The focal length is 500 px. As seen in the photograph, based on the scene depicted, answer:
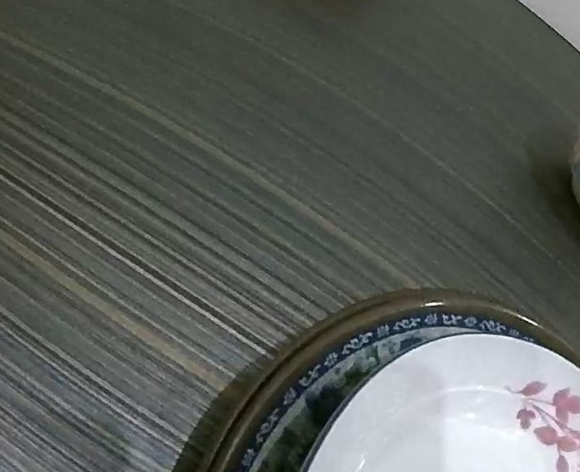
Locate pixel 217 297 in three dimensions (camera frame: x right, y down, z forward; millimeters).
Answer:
(-24, 20, 164)

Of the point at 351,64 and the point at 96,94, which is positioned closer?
the point at 96,94

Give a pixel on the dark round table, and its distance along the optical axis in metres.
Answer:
(28, 167), 0.166 metres

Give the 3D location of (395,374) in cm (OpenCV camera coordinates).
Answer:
(2.9, 3.7, 13.1)

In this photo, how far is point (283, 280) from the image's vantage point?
176 millimetres

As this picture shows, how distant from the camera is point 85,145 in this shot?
0.178 meters

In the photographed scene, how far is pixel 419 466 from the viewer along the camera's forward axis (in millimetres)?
128

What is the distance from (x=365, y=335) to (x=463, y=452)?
0.049 m

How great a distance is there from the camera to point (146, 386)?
0.142 meters

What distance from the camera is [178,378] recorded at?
14.6 centimetres

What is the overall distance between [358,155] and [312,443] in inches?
5.33

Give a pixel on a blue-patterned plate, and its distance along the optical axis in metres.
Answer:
(354, 355), 0.137 metres

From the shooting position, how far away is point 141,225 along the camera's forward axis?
0.553 feet

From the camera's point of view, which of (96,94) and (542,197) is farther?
(542,197)

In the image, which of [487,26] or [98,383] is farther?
[487,26]

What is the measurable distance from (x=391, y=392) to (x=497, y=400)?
0.046 meters

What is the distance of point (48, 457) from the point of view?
12.2cm

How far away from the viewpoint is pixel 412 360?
0.443 feet

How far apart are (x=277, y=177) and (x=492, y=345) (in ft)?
0.337
